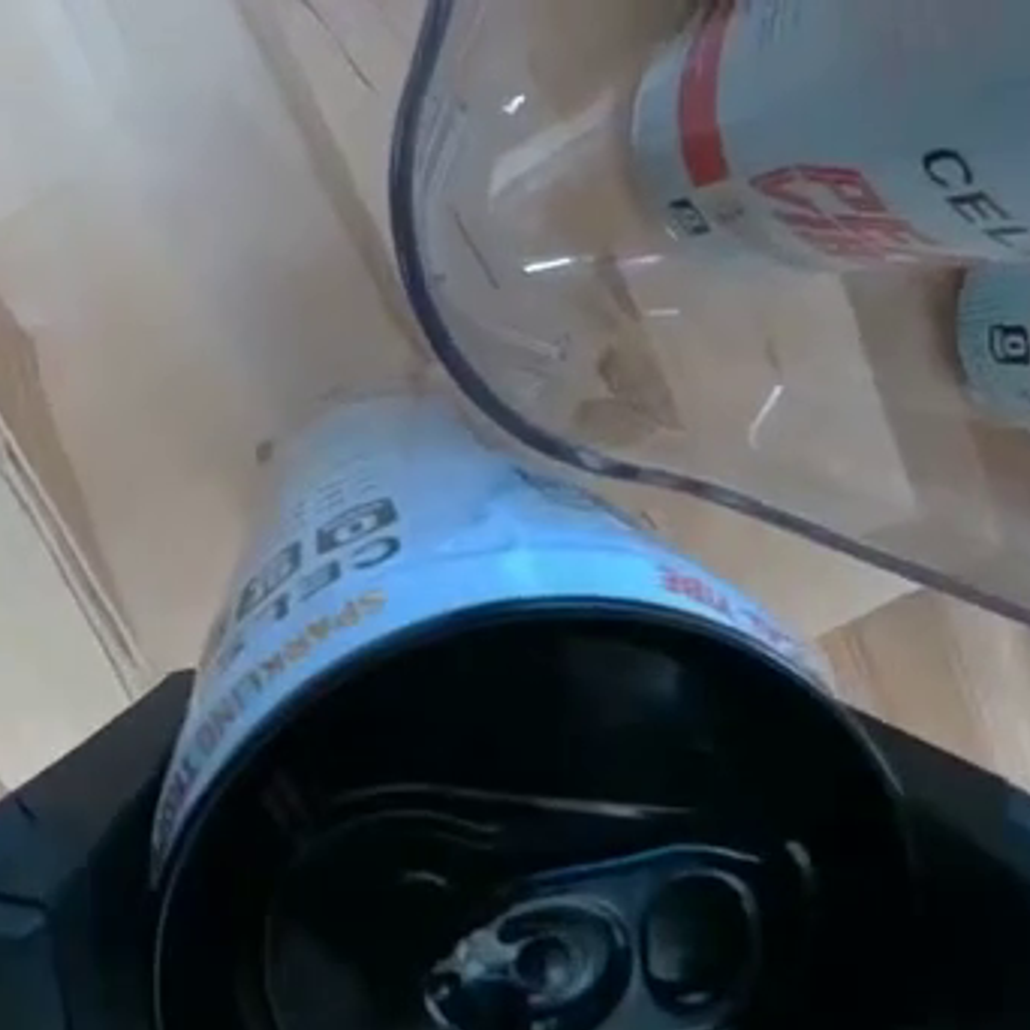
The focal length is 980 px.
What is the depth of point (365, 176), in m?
0.199
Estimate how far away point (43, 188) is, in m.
0.193
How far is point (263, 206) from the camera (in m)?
0.198
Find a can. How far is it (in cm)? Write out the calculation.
Pixel: (528, 766)
Endpoints: (177, 741), (861, 735)
Size in the image = sqrt((861 - 177)^2 + (741 - 735)^2) = 684 px
Real size ≈ 4.9 cm
Distance from the camera = focal length * real size / size in the image = 980 * 4.9 / 684 = 7.0 cm
